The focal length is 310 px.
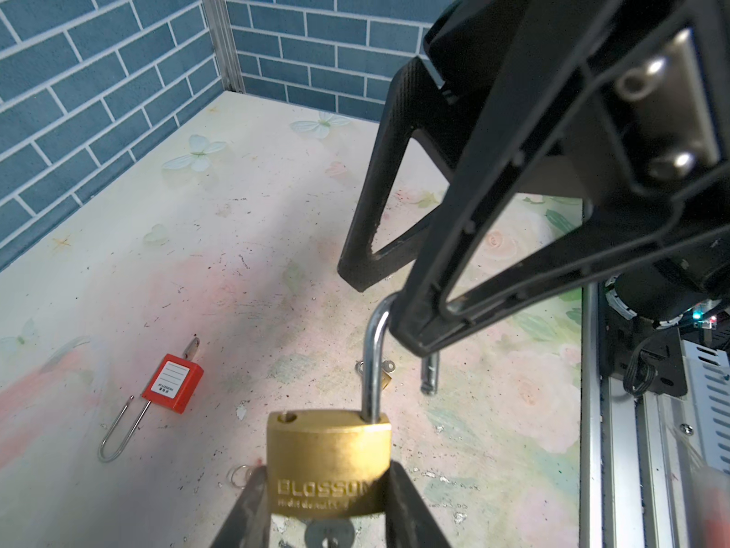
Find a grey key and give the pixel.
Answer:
(329, 533)

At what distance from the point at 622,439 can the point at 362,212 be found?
34.9cm

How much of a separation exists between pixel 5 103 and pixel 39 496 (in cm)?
44.8

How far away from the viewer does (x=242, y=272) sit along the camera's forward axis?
389 millimetres

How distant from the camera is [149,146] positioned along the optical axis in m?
0.565

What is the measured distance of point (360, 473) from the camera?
0.270 feet

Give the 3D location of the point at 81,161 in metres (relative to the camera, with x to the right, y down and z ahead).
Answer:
(-0.459, -0.171, 0.456)

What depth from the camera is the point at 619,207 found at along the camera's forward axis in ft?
0.284

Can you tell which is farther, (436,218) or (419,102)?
(419,102)

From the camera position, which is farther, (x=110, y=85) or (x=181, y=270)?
(x=110, y=85)

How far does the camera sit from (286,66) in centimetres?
67.2

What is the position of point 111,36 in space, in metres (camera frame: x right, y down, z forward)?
(-0.397, -0.346, 0.461)

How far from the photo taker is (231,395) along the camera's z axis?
296 millimetres

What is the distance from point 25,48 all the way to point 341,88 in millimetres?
493

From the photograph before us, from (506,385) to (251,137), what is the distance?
556 mm

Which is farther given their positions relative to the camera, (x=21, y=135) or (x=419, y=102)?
(x=21, y=135)

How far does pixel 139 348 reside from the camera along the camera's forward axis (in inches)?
12.48

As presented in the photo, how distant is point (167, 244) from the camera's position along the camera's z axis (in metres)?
0.410
